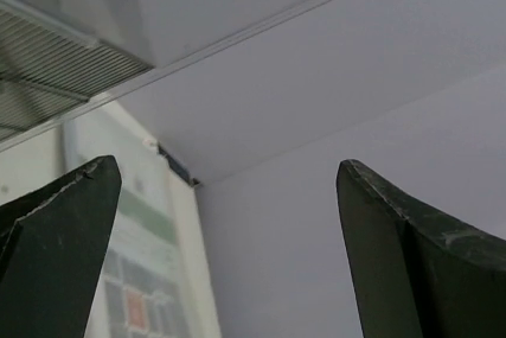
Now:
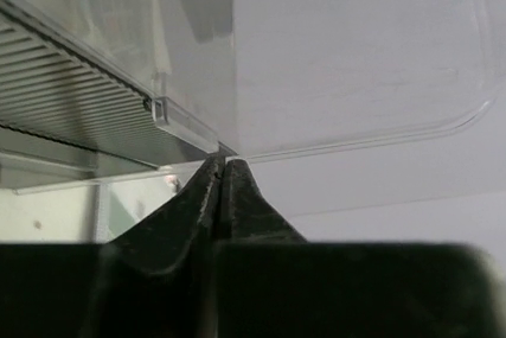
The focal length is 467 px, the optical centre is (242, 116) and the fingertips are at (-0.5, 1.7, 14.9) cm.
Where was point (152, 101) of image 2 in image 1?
out of view
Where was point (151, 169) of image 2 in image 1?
[82, 101]
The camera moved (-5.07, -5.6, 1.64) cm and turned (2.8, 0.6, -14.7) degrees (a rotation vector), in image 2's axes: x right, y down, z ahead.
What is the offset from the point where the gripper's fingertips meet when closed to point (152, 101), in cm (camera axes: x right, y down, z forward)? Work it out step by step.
Same point in image 1: out of view, so can't triangulate
Depth ≈ 15.0 cm
Right of the camera = (x - centre x) * depth / focal length = (152 - 242) * 15.0 / 467 = -2.9 cm
Down from the camera = (y - centre y) * depth / focal length = (101 - 116) * 15.0 / 467 = -0.5 cm
Offset = (right, down, depth) - fingertips = (-2.9, -0.5, 15.0) - (-0.5, 1.7, 14.9) = (-2.4, -2.2, 0.1) cm
If I closed now, would that point be between the fingertips? no
